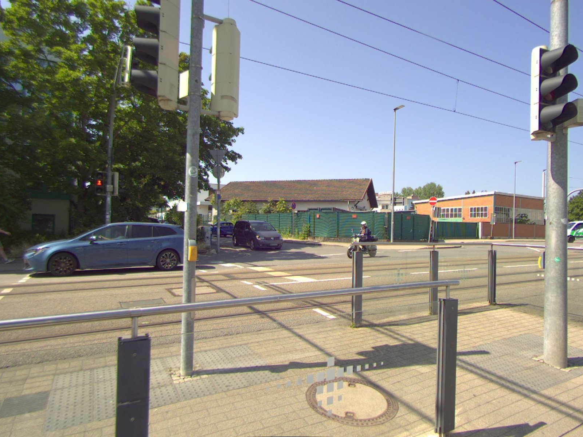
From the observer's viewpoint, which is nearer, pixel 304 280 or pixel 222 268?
pixel 304 280

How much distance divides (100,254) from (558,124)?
1036cm

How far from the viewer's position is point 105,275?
29.5ft

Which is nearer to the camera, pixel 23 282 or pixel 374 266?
pixel 23 282

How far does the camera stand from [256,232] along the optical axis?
1988cm

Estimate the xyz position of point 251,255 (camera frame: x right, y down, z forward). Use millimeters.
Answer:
(-1776, 1587, 15990)

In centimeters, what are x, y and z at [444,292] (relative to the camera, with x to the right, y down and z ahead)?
(294, 138, 691)

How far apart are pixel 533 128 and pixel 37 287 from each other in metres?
8.20

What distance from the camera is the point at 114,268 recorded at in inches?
430

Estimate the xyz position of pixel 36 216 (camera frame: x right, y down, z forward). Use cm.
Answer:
(-1325, -8, 1861)

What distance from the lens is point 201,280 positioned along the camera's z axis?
7.84 metres

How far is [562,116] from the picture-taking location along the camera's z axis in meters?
3.58

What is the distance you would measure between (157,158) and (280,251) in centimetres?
725

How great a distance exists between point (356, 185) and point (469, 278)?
3761 centimetres

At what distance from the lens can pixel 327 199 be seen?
1730 inches

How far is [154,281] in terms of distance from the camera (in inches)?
307

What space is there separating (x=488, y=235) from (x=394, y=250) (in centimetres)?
2846

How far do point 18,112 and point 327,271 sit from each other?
1179 centimetres

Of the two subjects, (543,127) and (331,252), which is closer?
(543,127)

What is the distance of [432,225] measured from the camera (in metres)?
38.8

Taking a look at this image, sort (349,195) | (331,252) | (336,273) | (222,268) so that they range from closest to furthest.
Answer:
(336,273), (222,268), (331,252), (349,195)

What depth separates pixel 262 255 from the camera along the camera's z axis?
51.7 ft

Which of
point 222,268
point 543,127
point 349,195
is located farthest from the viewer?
point 349,195
